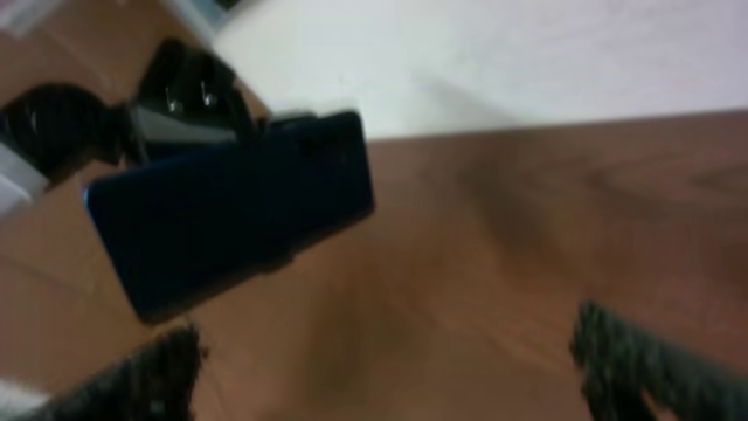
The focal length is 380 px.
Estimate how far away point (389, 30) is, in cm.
58.9
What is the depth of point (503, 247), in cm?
48.9
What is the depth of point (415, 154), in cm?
73.2
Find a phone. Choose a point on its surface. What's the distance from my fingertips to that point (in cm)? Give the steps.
Where the fingertips would meet: at (369, 348), depth ≈ 9.5 cm
Phone: at (206, 216), depth ≈ 19.6 cm
Forward = object depth − fingertip depth = 19.6 − 9.5 = 10.1 cm
Right of the fingertips ≈ -8.5 cm
Down from the fingertips ≈ -3.1 cm
Distance = √(forward² + right² + down²) = √(10.1² + (-8.5)² + (-3.1)²) = 13.6 cm
